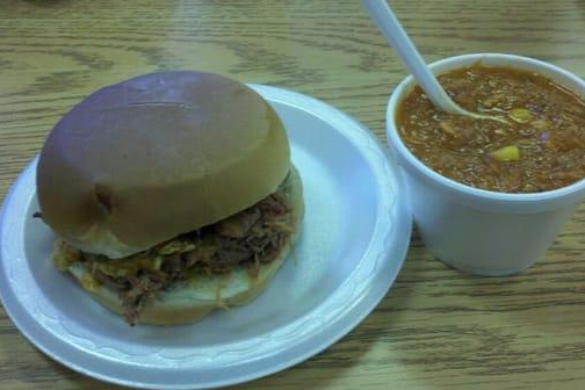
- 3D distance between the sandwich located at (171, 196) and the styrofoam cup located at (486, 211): 11cm.
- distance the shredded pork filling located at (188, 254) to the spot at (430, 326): 9cm.
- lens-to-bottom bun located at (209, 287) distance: 36cm.
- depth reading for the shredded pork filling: 36cm.
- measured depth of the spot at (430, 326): 35cm.
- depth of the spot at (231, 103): 37cm.
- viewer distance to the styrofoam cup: 34cm.
